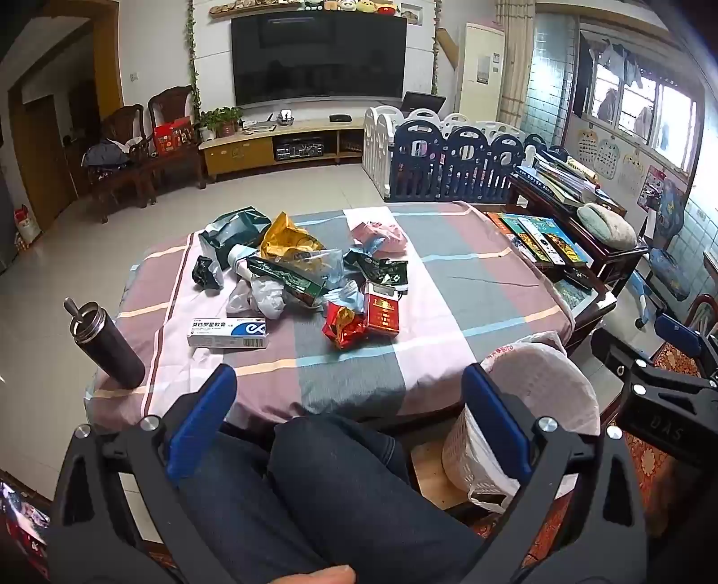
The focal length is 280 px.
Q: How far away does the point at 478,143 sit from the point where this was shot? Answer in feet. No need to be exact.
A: Approx. 5 feet
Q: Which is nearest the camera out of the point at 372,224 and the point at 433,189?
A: The point at 372,224
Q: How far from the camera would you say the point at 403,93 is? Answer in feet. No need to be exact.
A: Approx. 8 feet
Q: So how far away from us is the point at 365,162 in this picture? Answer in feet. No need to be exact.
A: Approx. 7 feet
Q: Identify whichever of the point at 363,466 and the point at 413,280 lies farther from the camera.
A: The point at 413,280
